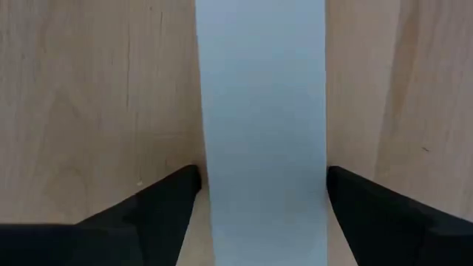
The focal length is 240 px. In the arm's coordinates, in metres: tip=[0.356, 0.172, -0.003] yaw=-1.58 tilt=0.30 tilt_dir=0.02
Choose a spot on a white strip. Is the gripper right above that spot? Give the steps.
White strip: pixel (261, 35)
Where the gripper would land: (262, 174)
Offset right in the image ≈ -0.002 m
Offset up in the image ≈ 0.057 m
Image right, in the arm's axes = (cos(yaw), sin(yaw)) = (cos(-1.58), sin(-1.58)) = (-0.009, -1.000)
Image up, in the arm's axes = (-sin(yaw), cos(yaw)) = (1.000, -0.009)
Move = offset right × image right + offset up × image up = -0.002 × (-0.009, -1.000) + 0.057 × (1.000, -0.009) = (0.057, 0.001) m
New position = tip + move = (0.356, 0.172) + (0.057, 0.001) = (0.413, 0.173) m
Length of the move = √(0.057² + 0.001²) = 0.057 m
Lined up (within 0.02 m)? 0.057 ≥ 0.02, so no
